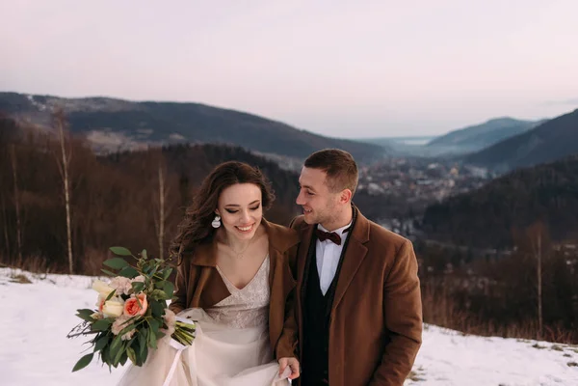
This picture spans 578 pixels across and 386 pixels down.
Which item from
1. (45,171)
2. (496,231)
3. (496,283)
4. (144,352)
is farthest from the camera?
(496,231)

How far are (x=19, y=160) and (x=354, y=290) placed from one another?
31.1 metres

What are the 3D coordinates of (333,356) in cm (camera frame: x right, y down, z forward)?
(23, 85, 240)

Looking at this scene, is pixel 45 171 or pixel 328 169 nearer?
pixel 328 169

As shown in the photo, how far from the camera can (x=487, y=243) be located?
70.3 m

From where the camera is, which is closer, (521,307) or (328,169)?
(328,169)

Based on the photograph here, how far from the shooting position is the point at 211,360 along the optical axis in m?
2.47

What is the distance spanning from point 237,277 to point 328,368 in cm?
70

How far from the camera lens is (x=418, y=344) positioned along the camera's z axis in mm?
2371

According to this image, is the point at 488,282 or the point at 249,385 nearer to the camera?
the point at 249,385

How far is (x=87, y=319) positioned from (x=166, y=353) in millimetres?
418

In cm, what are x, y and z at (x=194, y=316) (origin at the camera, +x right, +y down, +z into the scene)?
(-52, 68, 252)

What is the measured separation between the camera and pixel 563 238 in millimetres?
61000

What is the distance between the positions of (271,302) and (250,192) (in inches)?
24.4

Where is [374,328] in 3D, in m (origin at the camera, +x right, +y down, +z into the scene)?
(0.45, 0.72, 2.44)

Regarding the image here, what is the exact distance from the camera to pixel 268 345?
2.63 m

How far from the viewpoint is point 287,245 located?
2.59 m

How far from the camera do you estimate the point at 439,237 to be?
7812 centimetres

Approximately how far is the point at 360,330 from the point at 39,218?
27759 mm

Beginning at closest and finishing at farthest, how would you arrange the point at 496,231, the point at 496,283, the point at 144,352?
the point at 144,352 → the point at 496,283 → the point at 496,231

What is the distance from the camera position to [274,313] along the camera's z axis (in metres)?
2.53

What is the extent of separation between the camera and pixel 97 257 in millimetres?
19828

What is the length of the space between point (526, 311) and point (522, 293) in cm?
188
